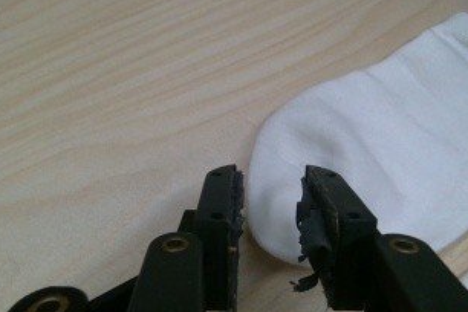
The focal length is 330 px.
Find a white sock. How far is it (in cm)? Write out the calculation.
Pixel: (435, 127)
Edge pixels: (378, 65), (464, 232)
Apparent size = sqrt((464 - 378)^2 + (232 - 65)^2) = 188 px
True size: about 8.5 cm
Distance = focal length * true size / apparent size = 330 * 8.5 / 188 = 14.9 cm
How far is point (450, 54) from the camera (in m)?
0.17
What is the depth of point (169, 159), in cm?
12.7
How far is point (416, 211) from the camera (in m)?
0.12
